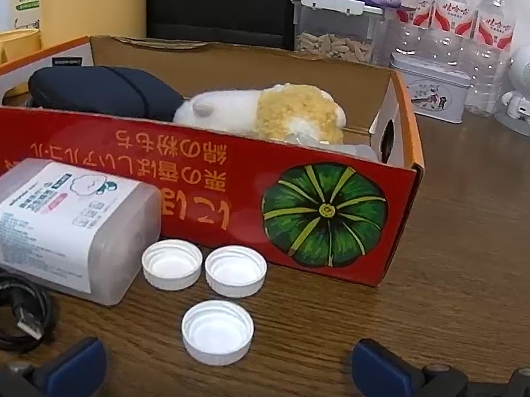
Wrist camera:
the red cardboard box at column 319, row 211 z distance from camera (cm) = 19.5
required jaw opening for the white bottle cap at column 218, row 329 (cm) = 3.0
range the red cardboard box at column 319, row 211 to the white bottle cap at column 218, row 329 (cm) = 7.2
